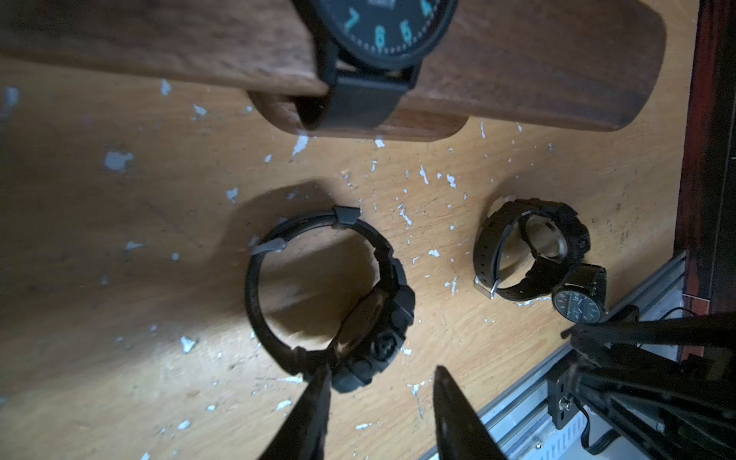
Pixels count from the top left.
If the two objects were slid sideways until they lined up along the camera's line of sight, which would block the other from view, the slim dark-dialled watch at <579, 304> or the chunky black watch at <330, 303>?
the chunky black watch
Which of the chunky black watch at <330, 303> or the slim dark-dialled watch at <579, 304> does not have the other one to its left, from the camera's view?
the chunky black watch
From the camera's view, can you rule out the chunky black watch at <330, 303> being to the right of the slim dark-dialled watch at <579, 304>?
yes
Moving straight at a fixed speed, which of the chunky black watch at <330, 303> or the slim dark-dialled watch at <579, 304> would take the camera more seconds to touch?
the slim dark-dialled watch
